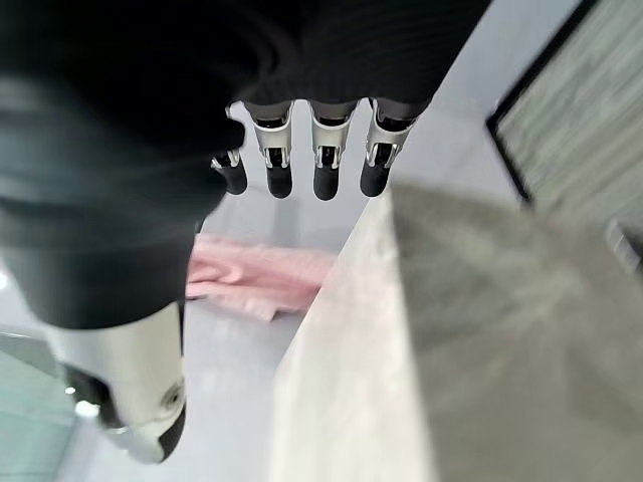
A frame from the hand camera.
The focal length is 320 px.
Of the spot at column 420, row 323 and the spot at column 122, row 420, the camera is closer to the spot at column 122, row 420.
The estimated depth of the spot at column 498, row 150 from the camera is 43.3 inches.
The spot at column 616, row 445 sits 6.2 inches from the camera.
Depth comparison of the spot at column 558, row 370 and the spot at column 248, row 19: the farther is the spot at column 558, row 370.
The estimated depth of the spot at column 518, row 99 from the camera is 45.7 inches.
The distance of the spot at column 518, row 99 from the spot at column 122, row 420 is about 59.0 inches.
